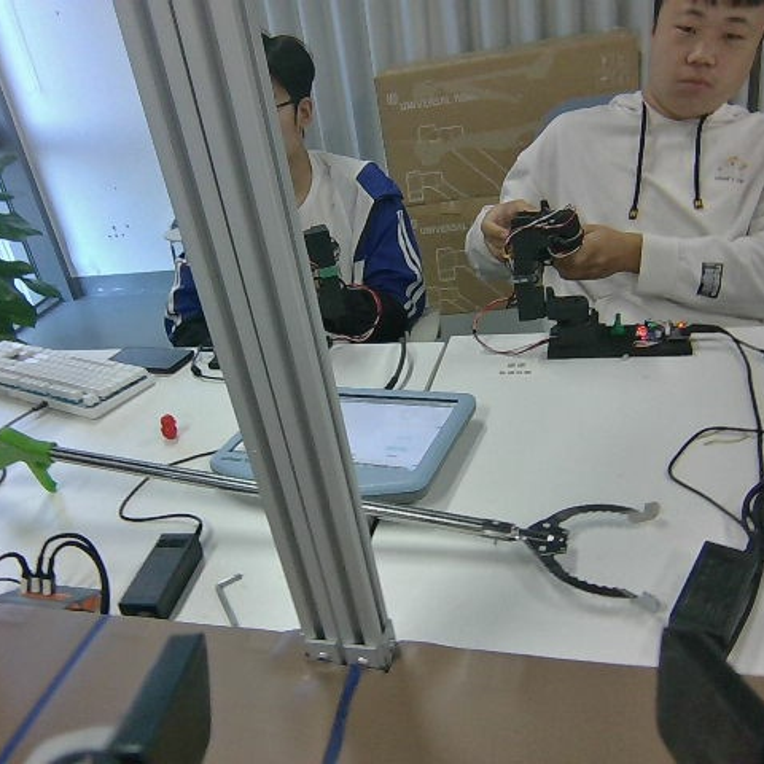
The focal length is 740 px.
What's the forward offset of the aluminium post at x=261, y=319 from the fingertips along the tool axis?
Answer: Measured along the approach axis, the fingertips are short of the aluminium post at x=261, y=319 by 26.5 centimeters.
How far must I translate sideways so my jaws align with the aluminium post at x=261, y=319?
Answer: The left-right offset of the aluminium post at x=261, y=319 with respect to the end effector is 7.6 centimeters to the left.
